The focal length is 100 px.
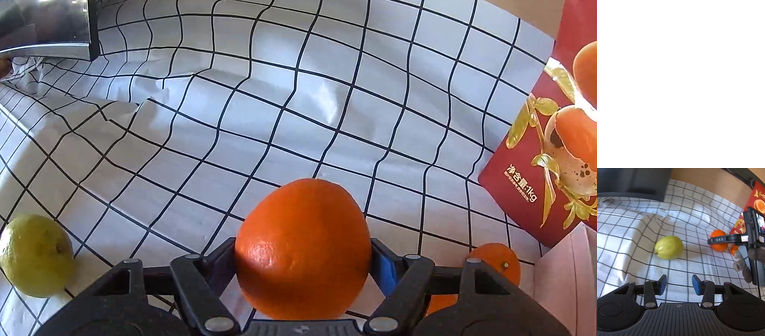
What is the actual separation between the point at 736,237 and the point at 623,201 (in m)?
0.459

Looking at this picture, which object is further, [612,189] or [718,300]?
[612,189]

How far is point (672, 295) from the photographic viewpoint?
0.616 ft

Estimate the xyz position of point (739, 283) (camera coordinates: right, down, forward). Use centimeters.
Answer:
(19.3, 10.0, 26.5)

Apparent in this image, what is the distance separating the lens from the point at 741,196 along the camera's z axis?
1.221ft

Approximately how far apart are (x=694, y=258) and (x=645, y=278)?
0.499ft

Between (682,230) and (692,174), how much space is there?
268 mm

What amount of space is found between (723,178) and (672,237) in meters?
0.390

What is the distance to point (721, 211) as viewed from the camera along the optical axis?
0.442 meters

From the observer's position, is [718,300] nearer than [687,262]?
Yes

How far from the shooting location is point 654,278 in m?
0.202

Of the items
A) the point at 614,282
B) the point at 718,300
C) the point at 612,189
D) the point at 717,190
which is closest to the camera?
the point at 614,282

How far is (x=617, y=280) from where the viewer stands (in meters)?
0.161

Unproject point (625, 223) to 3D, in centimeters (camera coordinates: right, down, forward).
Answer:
(-15.6, -8.1, 23.3)

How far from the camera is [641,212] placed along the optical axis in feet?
0.958

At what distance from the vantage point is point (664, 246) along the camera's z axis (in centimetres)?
21.1

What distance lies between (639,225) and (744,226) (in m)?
0.466

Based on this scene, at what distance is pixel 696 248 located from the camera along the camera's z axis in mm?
314

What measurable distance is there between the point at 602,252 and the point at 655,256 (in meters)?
0.146

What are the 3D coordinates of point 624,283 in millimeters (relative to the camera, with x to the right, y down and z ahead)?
(-111, 63, 162)

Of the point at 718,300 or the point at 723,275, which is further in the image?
the point at 723,275

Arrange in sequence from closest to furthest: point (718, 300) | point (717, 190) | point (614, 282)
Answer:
point (614, 282), point (718, 300), point (717, 190)

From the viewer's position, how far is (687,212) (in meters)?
0.386
